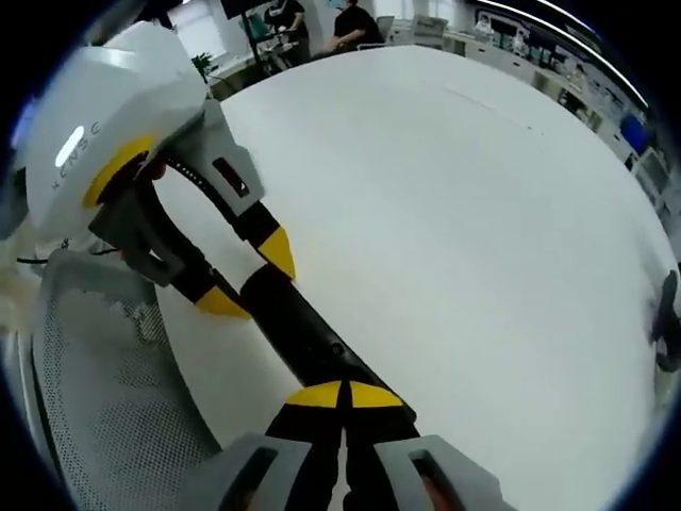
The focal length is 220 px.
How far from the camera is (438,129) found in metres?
0.234

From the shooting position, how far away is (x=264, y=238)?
0.442 feet

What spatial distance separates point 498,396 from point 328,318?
14.1 cm

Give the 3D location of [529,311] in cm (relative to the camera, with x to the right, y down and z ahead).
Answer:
(15.2, 3.0, 13.4)

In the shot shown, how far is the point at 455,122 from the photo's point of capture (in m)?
0.239

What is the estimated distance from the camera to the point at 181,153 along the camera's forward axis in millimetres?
79

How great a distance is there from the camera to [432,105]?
0.265m

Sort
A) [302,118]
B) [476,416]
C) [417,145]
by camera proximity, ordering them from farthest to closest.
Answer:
1. [302,118]
2. [417,145]
3. [476,416]

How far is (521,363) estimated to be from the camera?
120mm

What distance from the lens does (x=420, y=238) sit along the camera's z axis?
6.81 inches

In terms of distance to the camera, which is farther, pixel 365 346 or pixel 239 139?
pixel 239 139

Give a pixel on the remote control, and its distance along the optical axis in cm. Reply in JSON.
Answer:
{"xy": [302, 334], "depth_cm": 14.4}

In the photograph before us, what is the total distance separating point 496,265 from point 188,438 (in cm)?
31.6

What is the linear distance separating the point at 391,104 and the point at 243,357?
1.260ft

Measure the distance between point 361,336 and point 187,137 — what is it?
0.160m

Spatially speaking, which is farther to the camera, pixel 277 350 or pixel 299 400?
pixel 277 350

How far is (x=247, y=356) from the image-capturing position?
0.154 metres

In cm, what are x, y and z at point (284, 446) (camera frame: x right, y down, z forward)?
(-1.7, 5.1, 5.0)
